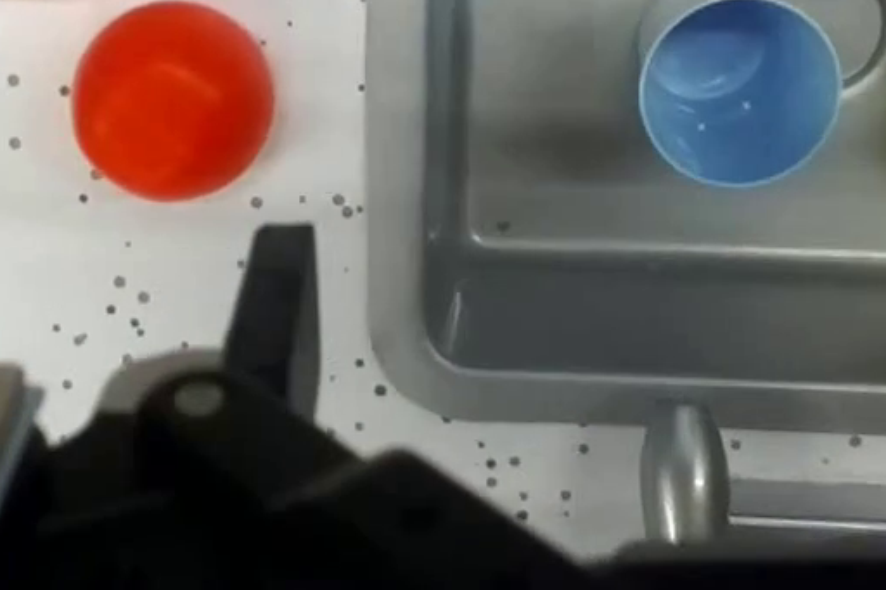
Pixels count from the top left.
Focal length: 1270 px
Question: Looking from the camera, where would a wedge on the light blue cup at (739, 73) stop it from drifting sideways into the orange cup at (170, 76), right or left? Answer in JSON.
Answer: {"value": "left"}

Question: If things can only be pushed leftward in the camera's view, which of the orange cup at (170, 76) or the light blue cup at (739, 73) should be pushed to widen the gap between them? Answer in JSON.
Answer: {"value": "the orange cup"}

